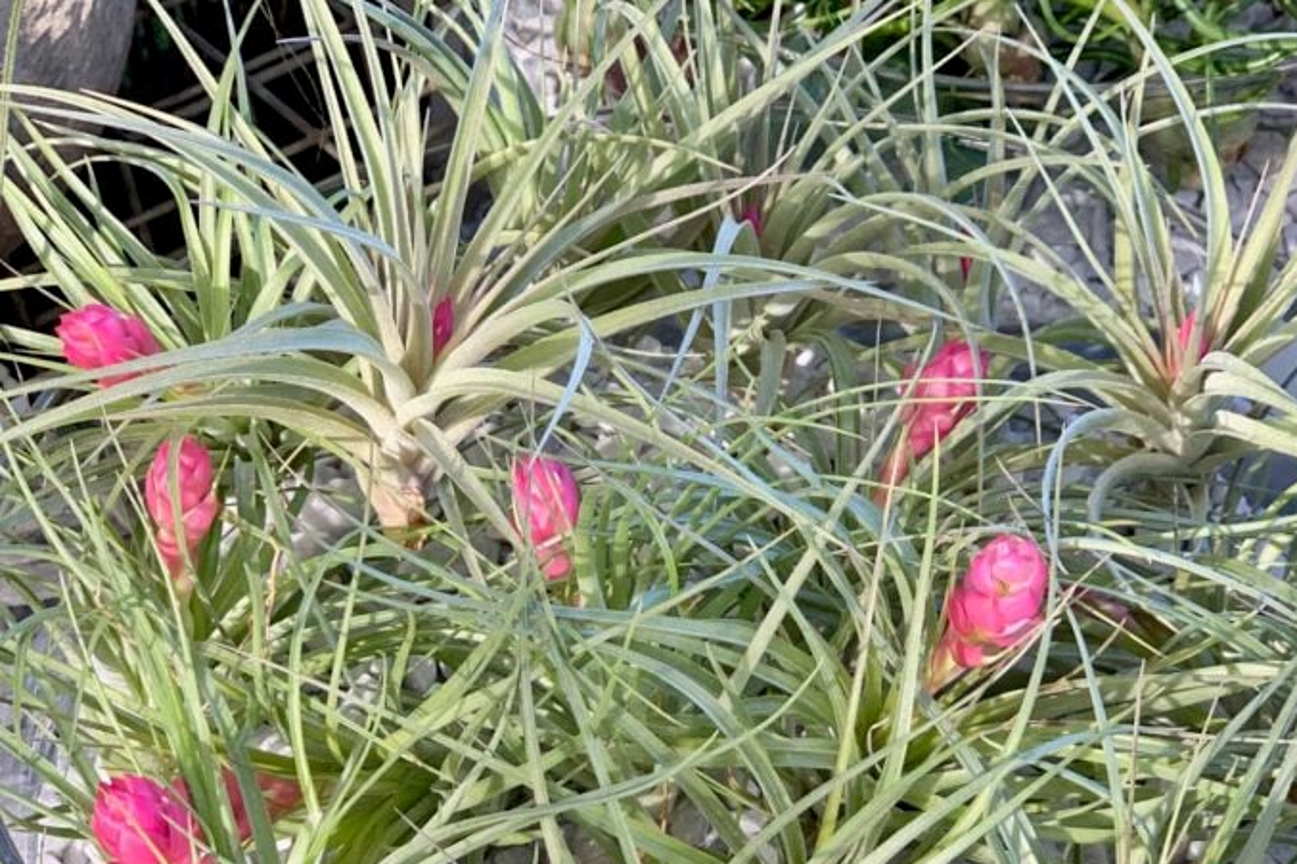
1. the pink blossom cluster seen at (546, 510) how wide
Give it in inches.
0.7
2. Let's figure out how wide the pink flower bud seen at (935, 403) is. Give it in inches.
0.8
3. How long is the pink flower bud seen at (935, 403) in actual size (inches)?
1.9
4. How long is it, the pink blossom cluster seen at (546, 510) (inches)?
1.4
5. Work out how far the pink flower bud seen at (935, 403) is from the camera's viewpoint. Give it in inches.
38.0
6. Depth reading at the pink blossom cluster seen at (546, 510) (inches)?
36.0
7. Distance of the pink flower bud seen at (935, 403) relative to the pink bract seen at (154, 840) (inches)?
10.4
